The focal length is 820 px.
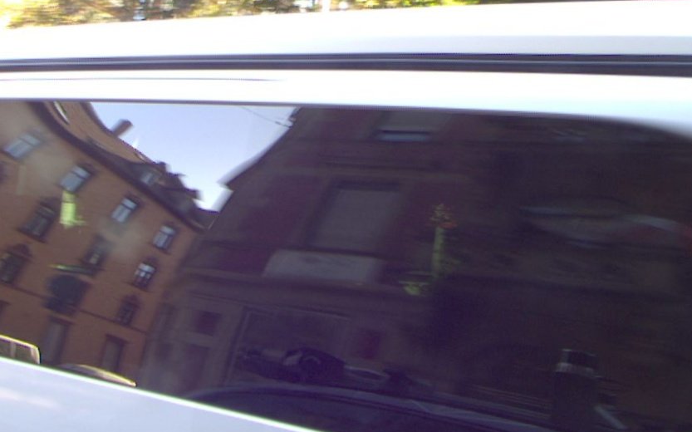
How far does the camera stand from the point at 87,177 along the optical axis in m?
1.64

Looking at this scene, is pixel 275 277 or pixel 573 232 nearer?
pixel 573 232

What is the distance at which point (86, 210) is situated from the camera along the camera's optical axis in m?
1.60

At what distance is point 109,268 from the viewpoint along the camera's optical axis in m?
1.58

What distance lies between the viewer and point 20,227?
1.83 m

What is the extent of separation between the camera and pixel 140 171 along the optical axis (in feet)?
5.23

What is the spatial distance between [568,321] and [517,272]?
10 centimetres

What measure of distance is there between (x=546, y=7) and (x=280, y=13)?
0.52m

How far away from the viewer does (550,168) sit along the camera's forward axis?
50.8 inches

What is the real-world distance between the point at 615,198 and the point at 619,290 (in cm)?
13

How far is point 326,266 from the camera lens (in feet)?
4.48

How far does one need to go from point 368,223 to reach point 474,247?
0.21m

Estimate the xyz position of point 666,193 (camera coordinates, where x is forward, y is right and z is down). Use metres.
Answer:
(1.24, 0.44, -0.03)

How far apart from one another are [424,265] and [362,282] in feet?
0.33

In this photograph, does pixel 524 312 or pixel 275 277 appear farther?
pixel 275 277

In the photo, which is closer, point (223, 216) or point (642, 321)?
point (642, 321)

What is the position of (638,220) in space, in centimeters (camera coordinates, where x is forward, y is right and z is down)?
(123, 40, 1)

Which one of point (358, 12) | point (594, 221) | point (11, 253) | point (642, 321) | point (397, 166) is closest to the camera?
point (642, 321)

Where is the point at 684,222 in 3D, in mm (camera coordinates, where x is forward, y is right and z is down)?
(1185, 444, 10)

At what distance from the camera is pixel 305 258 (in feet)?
4.44

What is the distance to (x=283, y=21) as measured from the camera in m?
1.43

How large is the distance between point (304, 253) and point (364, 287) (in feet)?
0.41

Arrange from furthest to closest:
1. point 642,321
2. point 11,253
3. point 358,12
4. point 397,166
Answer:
point 11,253, point 358,12, point 397,166, point 642,321
